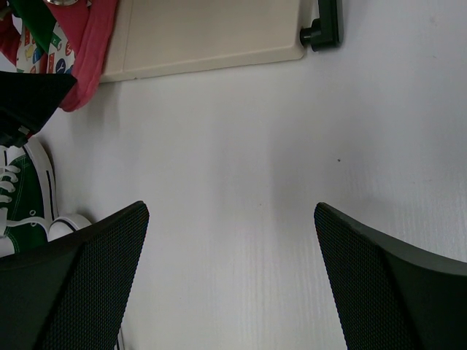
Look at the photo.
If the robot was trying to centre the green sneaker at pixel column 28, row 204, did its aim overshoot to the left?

no

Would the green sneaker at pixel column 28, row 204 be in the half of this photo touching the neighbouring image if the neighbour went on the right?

no

